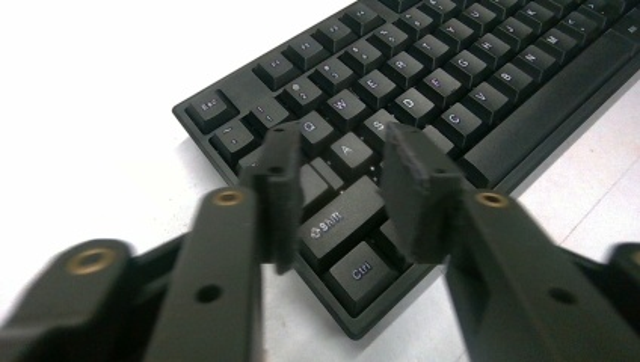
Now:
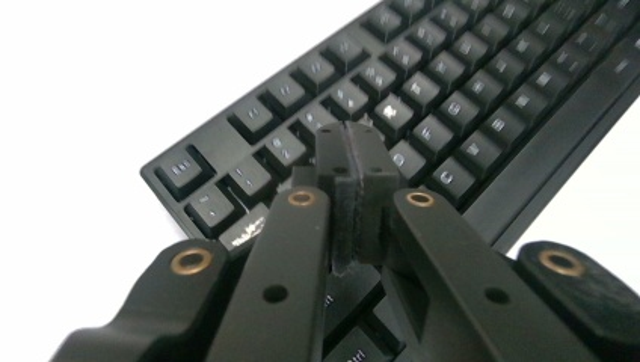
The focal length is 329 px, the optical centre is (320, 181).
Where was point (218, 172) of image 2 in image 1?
[241, 111]
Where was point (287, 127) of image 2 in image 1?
[306, 76]
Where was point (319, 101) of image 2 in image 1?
[336, 56]
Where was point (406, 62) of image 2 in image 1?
[418, 24]
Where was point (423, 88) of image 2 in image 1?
[433, 46]
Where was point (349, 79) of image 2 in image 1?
[364, 39]
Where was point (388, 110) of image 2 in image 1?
[400, 64]
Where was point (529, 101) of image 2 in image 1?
[536, 58]
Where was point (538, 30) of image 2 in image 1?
[547, 0]
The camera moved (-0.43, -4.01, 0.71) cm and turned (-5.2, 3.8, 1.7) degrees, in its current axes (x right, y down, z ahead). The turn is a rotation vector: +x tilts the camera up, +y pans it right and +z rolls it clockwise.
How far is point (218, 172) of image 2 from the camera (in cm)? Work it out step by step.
Match in image 1: (241, 111)
Lens distortion: small
Corrected for the turn = (241, 111) rotated by (5.2, -3.8, -1.7) degrees = (213, 80)
Parallax in y = 80 - 172 = -92 px
Pixels from centre = 80 - 181 = -101 px
Depth = (focal length · move down - pixels from centre · move ahead) / parallax = (329 · (-4.01) - (-101) · 0.71) / (-92) = (-1319.29 - (-71.71)) / (-92) = -1247.58 / (-92) = 13.6 cm
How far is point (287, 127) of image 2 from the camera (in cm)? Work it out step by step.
Match in image 1: (306, 76)
Lens distortion: small
Corrected for the turn = (306, 76) rotated by (5.2, -3.8, -1.7) degrees = (279, 42)
Parallax in y = 42 - 127 = -85 px
Pixels from centre = 42 - 181 = -139 px
Depth = (focal length · move down - pixels from centre · move ahead) / parallax = (329 · (-4.01) - (-139) · 0.71) / (-85) = (-1319.29 - (-98.69)) / (-85) = -1220.6 / (-85) = 14.4 cm
